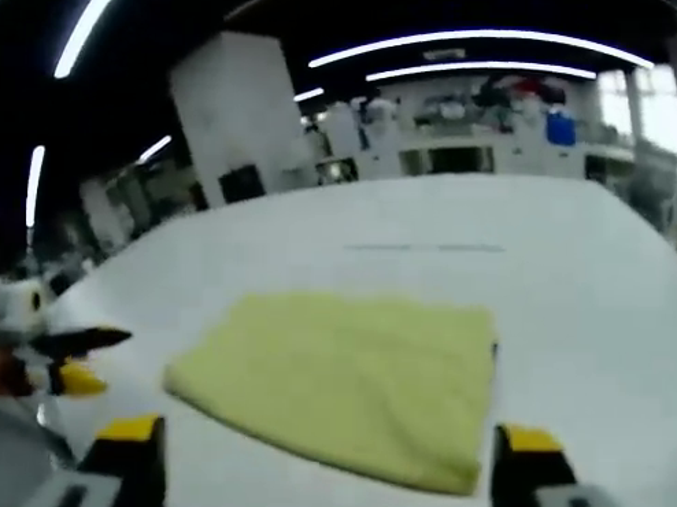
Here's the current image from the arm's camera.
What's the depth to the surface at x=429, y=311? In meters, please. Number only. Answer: 0.323
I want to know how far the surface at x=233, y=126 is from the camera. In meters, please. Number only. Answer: 2.708
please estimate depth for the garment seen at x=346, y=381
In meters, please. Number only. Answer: 0.259
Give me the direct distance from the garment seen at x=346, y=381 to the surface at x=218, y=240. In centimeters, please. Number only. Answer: 74.8
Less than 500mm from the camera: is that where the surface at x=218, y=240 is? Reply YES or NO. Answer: NO
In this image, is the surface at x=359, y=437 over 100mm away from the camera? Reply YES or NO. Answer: YES
